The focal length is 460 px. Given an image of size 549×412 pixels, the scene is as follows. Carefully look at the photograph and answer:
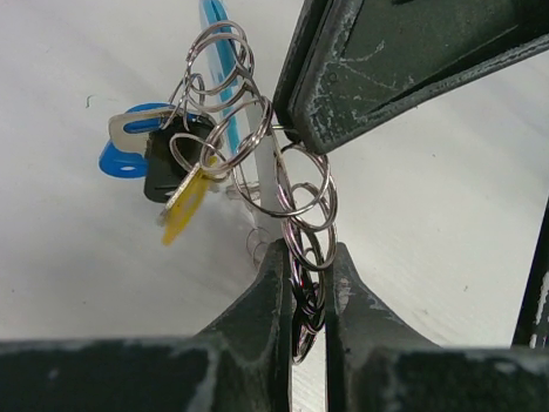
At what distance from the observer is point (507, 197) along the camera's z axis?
0.351m

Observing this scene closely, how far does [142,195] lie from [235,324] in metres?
0.190

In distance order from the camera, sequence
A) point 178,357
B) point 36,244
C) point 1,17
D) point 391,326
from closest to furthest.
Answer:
1. point 178,357
2. point 391,326
3. point 36,244
4. point 1,17

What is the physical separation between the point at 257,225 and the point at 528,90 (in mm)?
333

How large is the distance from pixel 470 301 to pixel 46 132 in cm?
27.9

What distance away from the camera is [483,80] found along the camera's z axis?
16.13 inches

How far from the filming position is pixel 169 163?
0.485ft

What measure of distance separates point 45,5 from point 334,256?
0.899 ft

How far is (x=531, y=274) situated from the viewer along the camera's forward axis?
0.328 metres

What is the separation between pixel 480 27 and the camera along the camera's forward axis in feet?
0.324

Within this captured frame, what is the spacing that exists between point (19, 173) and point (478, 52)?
0.231 metres

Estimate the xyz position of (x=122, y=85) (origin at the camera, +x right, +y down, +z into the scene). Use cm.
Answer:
(-9.3, -7.5, 28.8)

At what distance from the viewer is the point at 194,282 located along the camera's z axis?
249 mm

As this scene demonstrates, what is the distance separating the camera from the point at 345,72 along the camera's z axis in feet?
0.308

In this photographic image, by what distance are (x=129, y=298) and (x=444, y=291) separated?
0.630 ft

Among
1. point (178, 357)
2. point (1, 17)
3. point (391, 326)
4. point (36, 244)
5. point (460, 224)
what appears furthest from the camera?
point (460, 224)

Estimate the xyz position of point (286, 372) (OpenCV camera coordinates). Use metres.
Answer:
(0.003, 0.034, 0.096)

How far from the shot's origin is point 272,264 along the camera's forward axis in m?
0.122

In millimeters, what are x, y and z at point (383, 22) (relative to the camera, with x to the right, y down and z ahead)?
(23, -38, 92)

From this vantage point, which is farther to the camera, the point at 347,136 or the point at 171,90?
the point at 171,90

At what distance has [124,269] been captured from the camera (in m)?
0.241

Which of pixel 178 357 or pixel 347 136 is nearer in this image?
pixel 178 357
